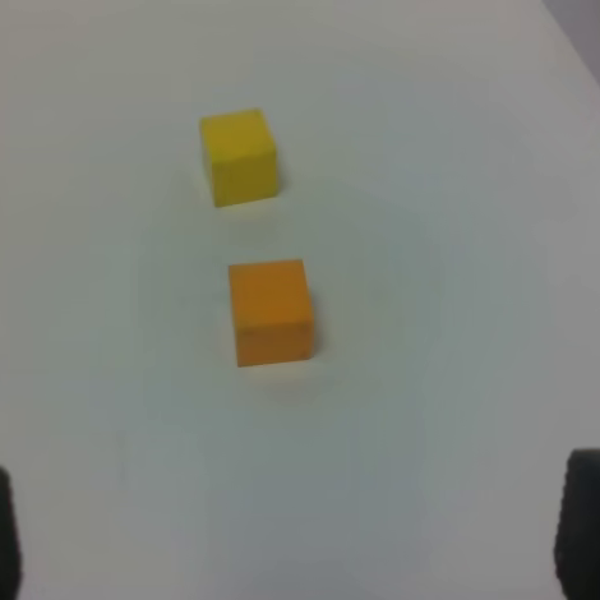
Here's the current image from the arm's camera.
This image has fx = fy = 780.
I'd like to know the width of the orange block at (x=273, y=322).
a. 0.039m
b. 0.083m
a
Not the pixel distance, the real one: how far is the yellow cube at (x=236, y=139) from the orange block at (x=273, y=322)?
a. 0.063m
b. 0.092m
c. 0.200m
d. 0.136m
d
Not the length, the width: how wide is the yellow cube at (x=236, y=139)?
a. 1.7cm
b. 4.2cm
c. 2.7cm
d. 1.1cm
b
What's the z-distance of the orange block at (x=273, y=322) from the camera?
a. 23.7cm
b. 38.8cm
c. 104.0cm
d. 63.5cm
b
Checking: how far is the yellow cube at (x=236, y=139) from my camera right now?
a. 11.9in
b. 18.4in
b
